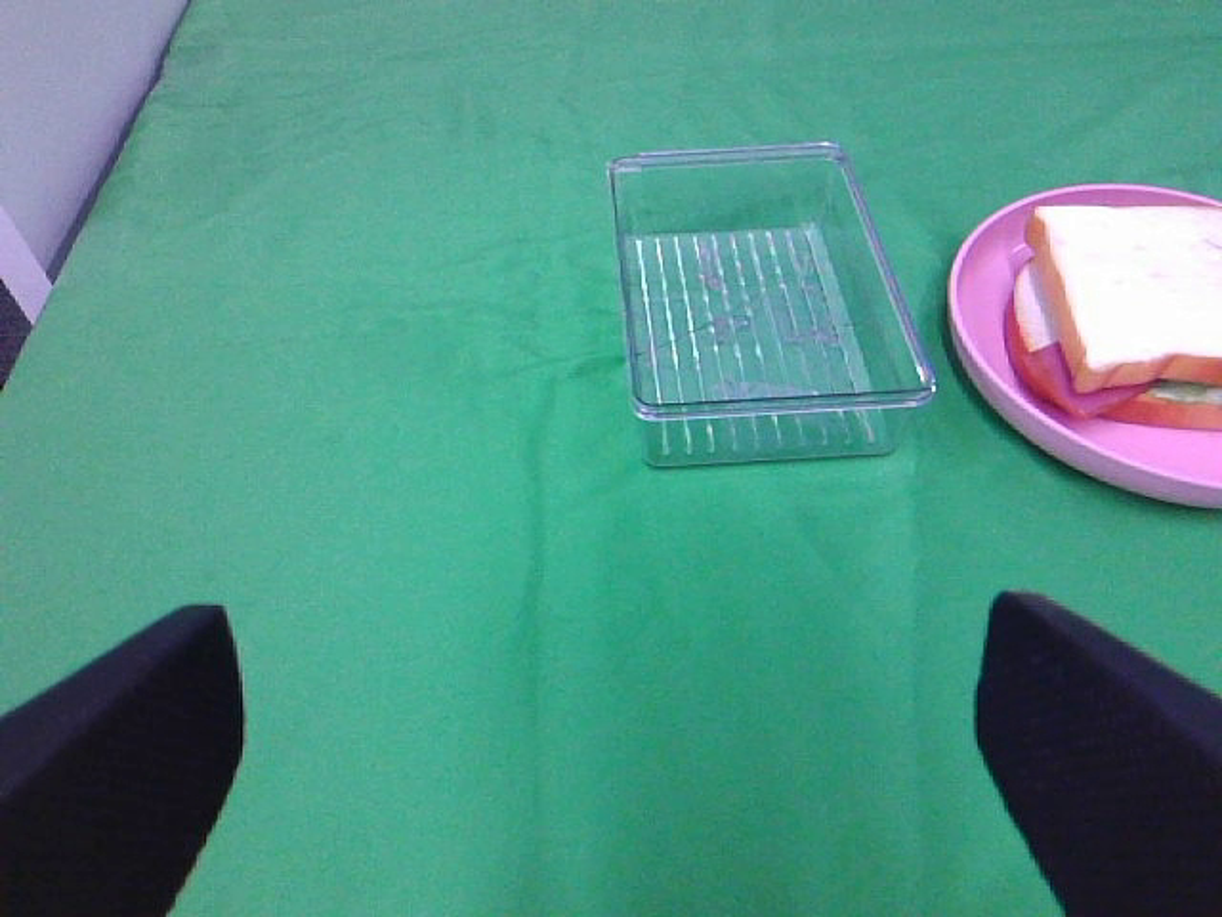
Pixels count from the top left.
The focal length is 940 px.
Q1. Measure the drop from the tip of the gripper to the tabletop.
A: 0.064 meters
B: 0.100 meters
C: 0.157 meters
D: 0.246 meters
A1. D: 0.246 meters

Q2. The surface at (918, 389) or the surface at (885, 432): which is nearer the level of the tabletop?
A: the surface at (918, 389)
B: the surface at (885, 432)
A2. B: the surface at (885, 432)

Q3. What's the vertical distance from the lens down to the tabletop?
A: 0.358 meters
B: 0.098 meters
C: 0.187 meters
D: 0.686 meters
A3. A: 0.358 meters

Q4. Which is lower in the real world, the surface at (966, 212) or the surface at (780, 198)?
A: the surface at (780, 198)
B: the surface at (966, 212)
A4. B: the surface at (966, 212)

